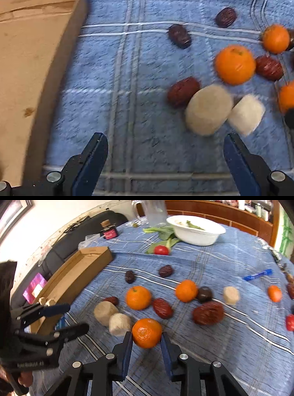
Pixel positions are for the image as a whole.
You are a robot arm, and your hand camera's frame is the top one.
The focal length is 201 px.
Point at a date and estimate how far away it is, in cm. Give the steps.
Pixel: (182, 91)
Opposite edges: (170, 106), (193, 77)
Size in the image = sqrt((193 - 170)^2 + (106 - 77)^2) = 37 px
Real size: about 3.0 cm
Depth = focal length * real size / size in the image = 201 * 3.0 / 37 = 16.3 cm
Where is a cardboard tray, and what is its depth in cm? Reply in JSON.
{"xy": [3, 57], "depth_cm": 18.2}
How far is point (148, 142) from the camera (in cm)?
14.7
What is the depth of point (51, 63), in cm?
13.9
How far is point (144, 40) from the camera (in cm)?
19.8
